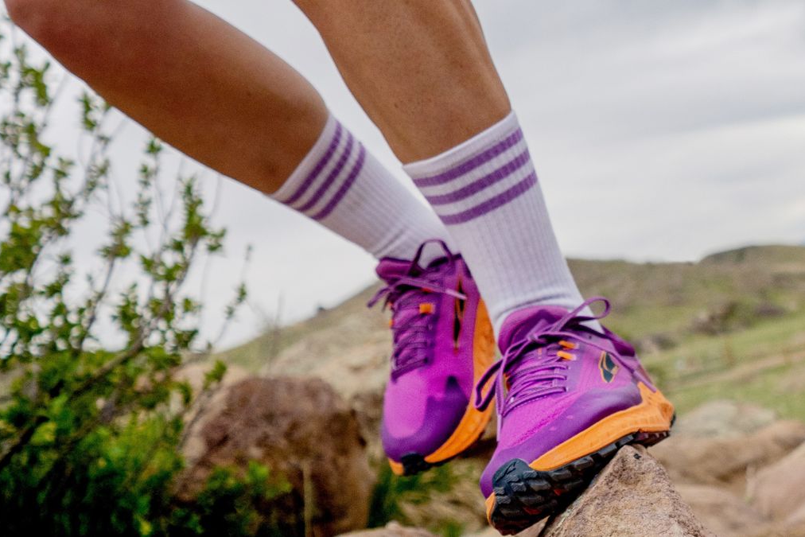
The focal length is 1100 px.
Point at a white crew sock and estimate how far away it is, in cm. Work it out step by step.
Pixel: (499, 221)
Opposite edges: (461, 144), (539, 303)
Apparent size = sqrt((539 - 461)**2 + (303 - 144)**2) = 177 px
Physical size ~ 14.6 cm
Distance = focal length * physical size / apparent size = 1100 * 14.6 / 177 = 90.7 cm
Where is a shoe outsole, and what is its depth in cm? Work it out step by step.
Pixel: (549, 484)
Opposite edges: (490, 515), (667, 431)
Apparent size = sqrt((667 - 490)**2 + (515 - 431)**2) = 196 px
Physical size ~ 15.0 cm
Distance = focal length * physical size / apparent size = 1100 * 15.0 / 196 = 84.2 cm
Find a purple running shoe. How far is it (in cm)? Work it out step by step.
Pixel: (561, 412)
Opposite edges: (510, 532), (607, 301)
Apparent size = sqrt((607 - 510)**2 + (532 - 301)**2) = 251 px
Physical size ~ 20.1 cm
Distance = focal length * physical size / apparent size = 1100 * 20.1 / 251 = 88.1 cm
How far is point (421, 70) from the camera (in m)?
0.836
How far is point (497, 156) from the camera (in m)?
0.877
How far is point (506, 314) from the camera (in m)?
0.953
